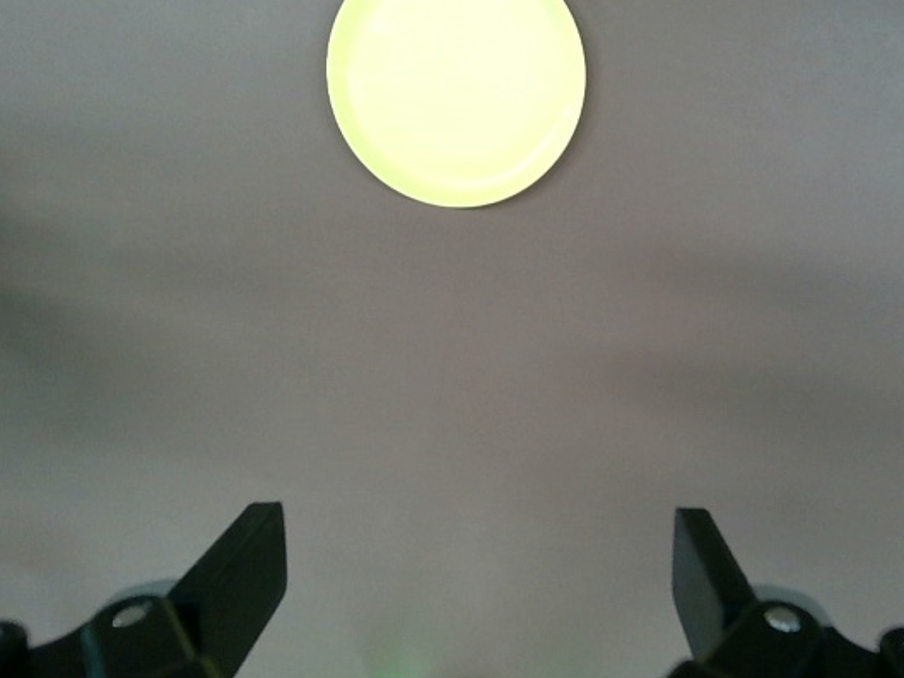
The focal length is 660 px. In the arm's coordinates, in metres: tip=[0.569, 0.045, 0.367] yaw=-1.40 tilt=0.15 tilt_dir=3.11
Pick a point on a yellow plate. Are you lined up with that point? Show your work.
Yellow plate: pixel (455, 69)
Going straight down, the gripper lands at: (526, 233)
Offset right in the picture ≈ -0.051 m
Offset up in the picture ≈ 0.123 m
Picture right, in the arm's axes = (cos(yaw), sin(yaw)) = (cos(-1.40), sin(-1.40)) = (0.170, -0.985)
Picture up, in the arm's axes = (-sin(yaw), cos(yaw)) = (0.985, 0.170)
Move = offset right × picture right + offset up × picture up = -0.051 × (0.170, -0.985) + 0.123 × (0.985, 0.170) = (0.112, 0.071) m
Target = tip + move = (0.569, 0.045) + (0.112, 0.071) = (0.681, 0.116) m
Length of the move = √(0.112² + 0.071²) = 0.133 m
Lined up (within 0.02 m)? 0.133 ≥ 0.02, so no
